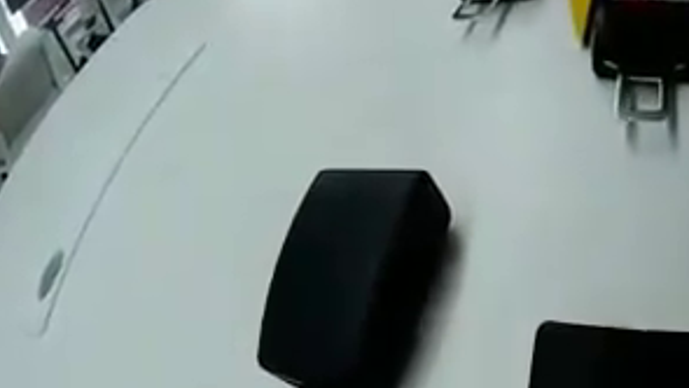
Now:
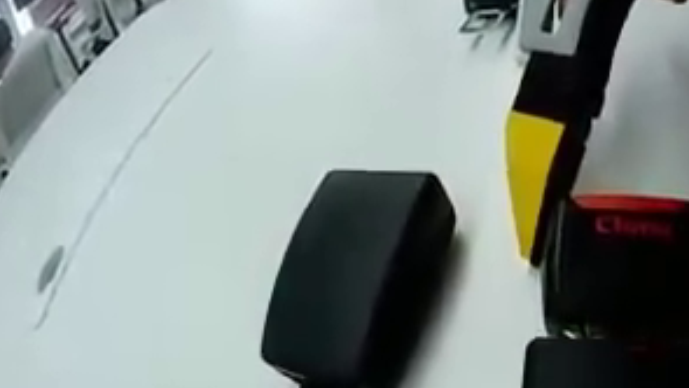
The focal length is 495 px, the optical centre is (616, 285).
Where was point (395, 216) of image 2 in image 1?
[388, 215]
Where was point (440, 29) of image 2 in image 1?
[432, 16]
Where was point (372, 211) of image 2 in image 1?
[364, 211]
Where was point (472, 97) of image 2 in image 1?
[467, 82]
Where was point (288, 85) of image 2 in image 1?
[281, 78]
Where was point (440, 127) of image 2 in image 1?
[433, 115]
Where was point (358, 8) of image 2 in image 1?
out of view
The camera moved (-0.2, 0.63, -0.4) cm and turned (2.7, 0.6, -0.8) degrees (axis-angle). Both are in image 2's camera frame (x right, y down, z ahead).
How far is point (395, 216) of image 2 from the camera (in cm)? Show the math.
In image 1: (388, 215)
Lens distortion: too large to triangulate
Estimated depth ≈ 14.4 cm
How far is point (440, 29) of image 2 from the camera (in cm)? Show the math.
In image 1: (432, 16)
Lens distortion: too large to triangulate
Estimated depth ≈ 27.2 cm
